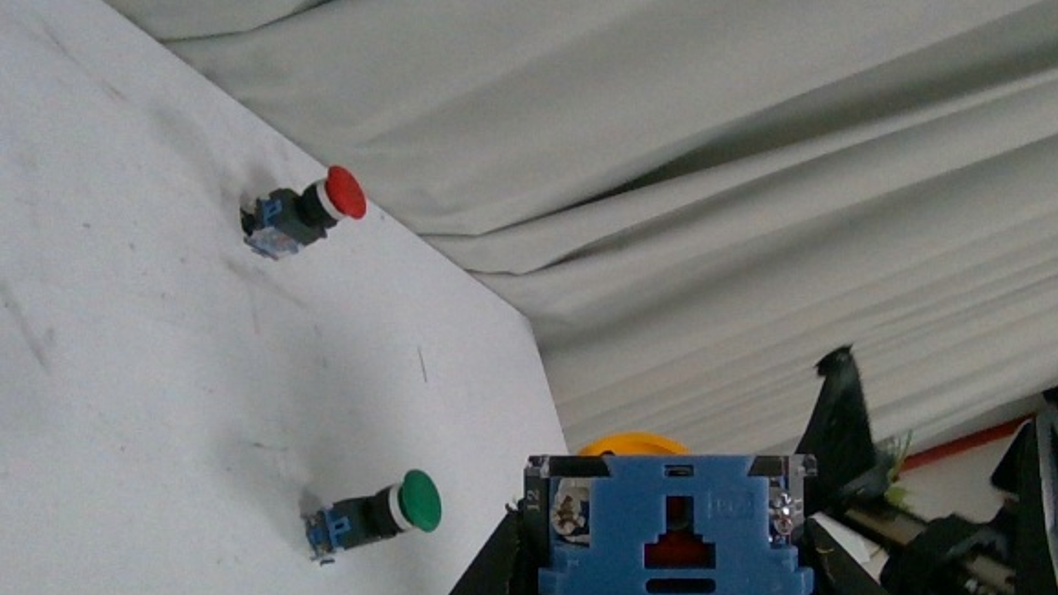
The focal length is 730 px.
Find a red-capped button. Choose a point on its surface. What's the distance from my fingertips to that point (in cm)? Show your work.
Where the fingertips would meet: at (650, 515), depth: about 10.2 cm
Red-capped button: at (343, 187), depth: about 47.3 cm
Ahead = object depth - fingertip depth = 47.3 - 10.2 = 37.1 cm
Right of the fingertips: about -16.7 cm
Down from the fingertips: about -13.4 cm
Distance = sqrt(ahead^2 + right^2 + down^2) = sqrt(37.1^2 + (-16.7)^2 + (-13.4)^2) = 42.8 cm
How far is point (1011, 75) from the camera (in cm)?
71.5
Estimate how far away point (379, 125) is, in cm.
57.1
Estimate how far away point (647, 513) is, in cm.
8.4
